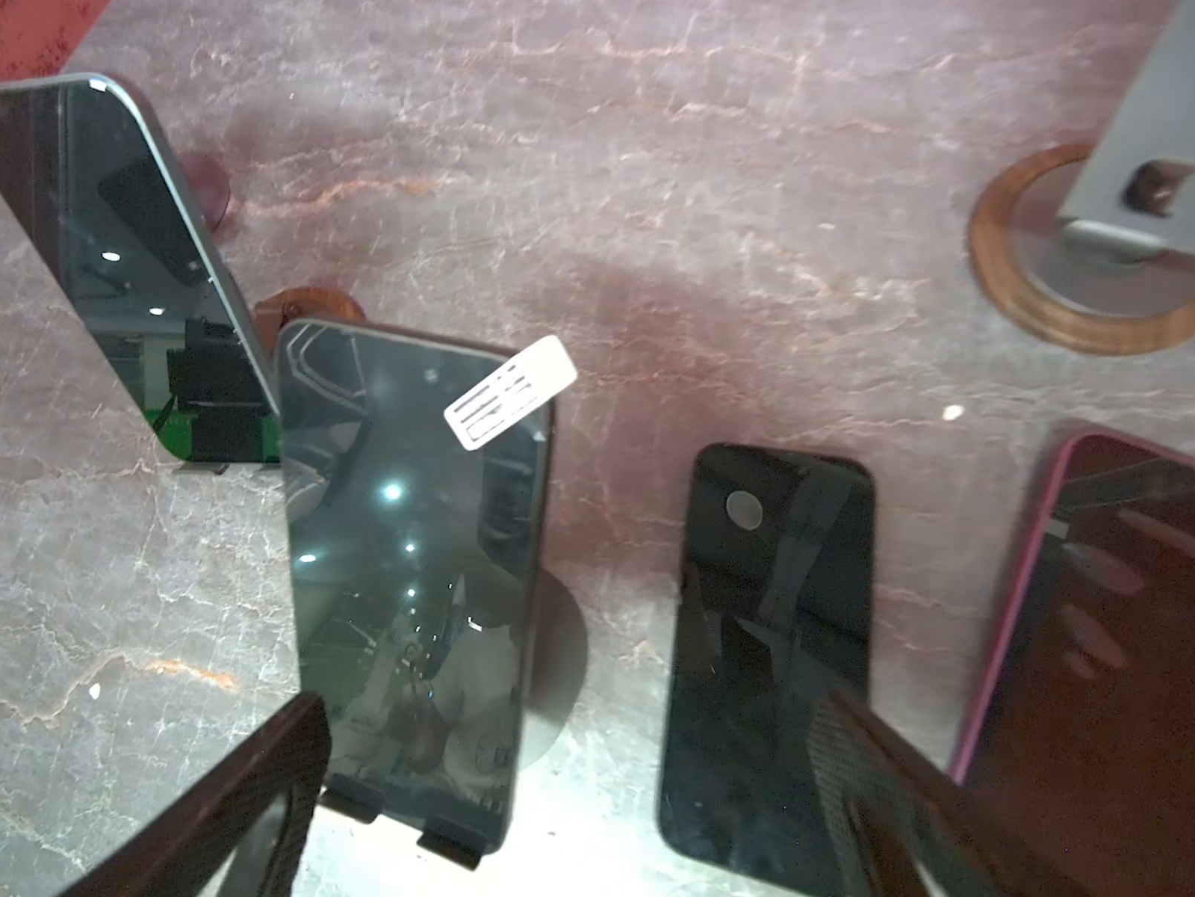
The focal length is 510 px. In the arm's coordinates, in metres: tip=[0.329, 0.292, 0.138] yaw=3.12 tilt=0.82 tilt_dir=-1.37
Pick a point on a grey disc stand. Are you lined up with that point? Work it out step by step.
Grey disc stand: pixel (565, 645)
Spot straight below the gripper: (626, 663)
Offset right in the image: about -0.026 m
Offset up in the image: about 0.006 m
Image right, in the arm's axes = (cos(yaw), sin(yaw)) = (cos(3.12), sin(3.12)) = (-1.000, 0.022)
Image up, in the arm's axes = (-sin(yaw), cos(yaw)) = (-0.022, -1.000)
Move = offset right * image right + offset up * image up = -0.026 * (-1.000, 0.022) + 0.006 * (-0.022, -1.000) = (0.026, -0.007) m
Target = tip + move = (0.329, 0.292) + (0.026, -0.007) = (0.355, 0.285) m
Length of the move = sqrt(0.026^2 + (-0.007)^2) = 0.027 m
Lined up (within 0.02 m)? 0.027 >= 0.02, so no
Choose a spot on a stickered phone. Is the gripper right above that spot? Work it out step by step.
Stickered phone: pixel (413, 574)
Spot straight below the gripper: (626, 663)
Offset right in the image: about -0.042 m
Offset up in the image: about 0.027 m
Image right, in the arm's axes = (cos(yaw), sin(yaw)) = (cos(3.12), sin(3.12)) = (-1.000, 0.022)
Image up, in the arm's axes = (-sin(yaw), cos(yaw)) = (-0.022, -1.000)
Move = offset right * image right + offset up * image up = -0.042 * (-1.000, 0.022) + 0.027 * (-0.022, -1.000) = (0.041, -0.028) m
Target = tip + move = (0.329, 0.292) + (0.041, -0.028) = (0.370, 0.264) m
Length of the move = sqrt(0.041^2 + (-0.028)^2) = 0.050 m
Lined up (within 0.02 m)? 0.050 >= 0.02, so no
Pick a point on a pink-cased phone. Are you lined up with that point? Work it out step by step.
Pink-cased phone: pixel (1134, 660)
Spot straight below the gripper: (626, 663)
Offset right in the image: about 0.173 m
Offset up in the image: about 0.003 m
Image right, in the arm's axes = (cos(yaw), sin(yaw)) = (cos(3.12), sin(3.12)) = (-1.000, 0.022)
Image up, in the arm's axes = (-sin(yaw), cos(yaw)) = (-0.022, -1.000)
Move = offset right * image right + offset up * image up = 0.173 * (-1.000, 0.022) + 0.003 * (-0.022, -1.000) = (-0.173, 0.001) m
Target = tip + move = (0.329, 0.292) + (-0.173, 0.001) = (0.156, 0.293) m
Length of the move = sqrt((-0.173)^2 + 0.001^2) = 0.173 m
Lined up (within 0.02 m)? 0.173 >= 0.02, so no
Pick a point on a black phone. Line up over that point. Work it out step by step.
Black phone: pixel (770, 652)
Spot straight below the gripper: (626, 663)
Offset right in the image: about 0.057 m
Offset up in the image: about 0.004 m
Image right, in the arm's axes = (cos(yaw), sin(yaw)) = (cos(3.12), sin(3.12)) = (-1.000, 0.022)
Image up, in the arm's axes = (-sin(yaw), cos(yaw)) = (-0.022, -1.000)
Move = offset right * image right + offset up * image up = 0.057 * (-1.000, 0.022) + 0.004 * (-0.022, -1.000) = (-0.057, -0.003) m
Target = tip + move = (0.329, 0.292) + (-0.057, -0.003) = (0.272, 0.289) m
Length of the move = sqrt((-0.057)^2 + (-0.003)^2) = 0.057 m
Lined up before moving (within 0.02 m)? 0.057 >= 0.02, so no
